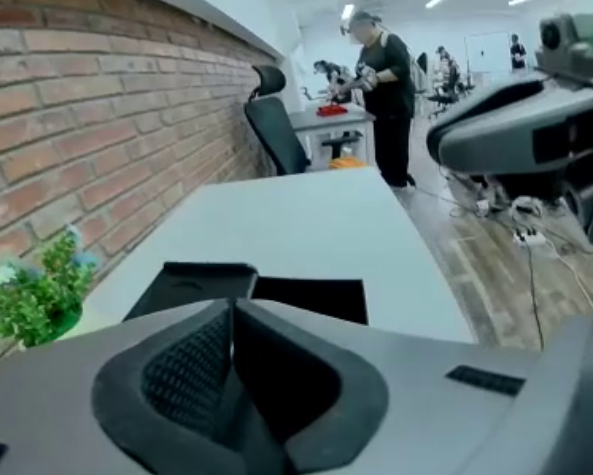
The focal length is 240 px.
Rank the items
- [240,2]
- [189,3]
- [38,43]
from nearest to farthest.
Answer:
[38,43] < [189,3] < [240,2]

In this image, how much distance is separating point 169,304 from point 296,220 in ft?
1.133

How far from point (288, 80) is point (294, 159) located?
1888 millimetres

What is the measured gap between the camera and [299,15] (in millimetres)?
3462

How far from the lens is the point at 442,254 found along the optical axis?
1564mm

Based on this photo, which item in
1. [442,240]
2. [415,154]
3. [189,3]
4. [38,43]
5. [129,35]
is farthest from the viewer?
[415,154]

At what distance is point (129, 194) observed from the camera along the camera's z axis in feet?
1.621

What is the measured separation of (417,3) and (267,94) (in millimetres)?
5161

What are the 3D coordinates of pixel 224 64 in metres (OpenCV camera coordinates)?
(-0.358, -0.962, 1.057)

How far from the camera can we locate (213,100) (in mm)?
940

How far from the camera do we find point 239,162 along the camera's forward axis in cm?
122.6

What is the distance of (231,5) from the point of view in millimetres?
797

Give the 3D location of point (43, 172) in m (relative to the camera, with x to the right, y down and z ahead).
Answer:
(-0.453, -0.097, 0.268)

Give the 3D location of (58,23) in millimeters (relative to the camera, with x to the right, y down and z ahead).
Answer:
(-480, -439, 202)

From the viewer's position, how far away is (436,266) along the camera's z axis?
375 millimetres

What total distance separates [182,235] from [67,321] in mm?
347

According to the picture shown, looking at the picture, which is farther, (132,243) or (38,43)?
(132,243)

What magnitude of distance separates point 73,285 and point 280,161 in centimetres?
112.5

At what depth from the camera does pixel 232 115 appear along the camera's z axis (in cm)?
115.5

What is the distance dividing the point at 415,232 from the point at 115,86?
0.764 meters

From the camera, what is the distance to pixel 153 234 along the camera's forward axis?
55.9cm

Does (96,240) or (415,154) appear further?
(415,154)

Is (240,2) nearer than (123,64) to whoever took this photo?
No
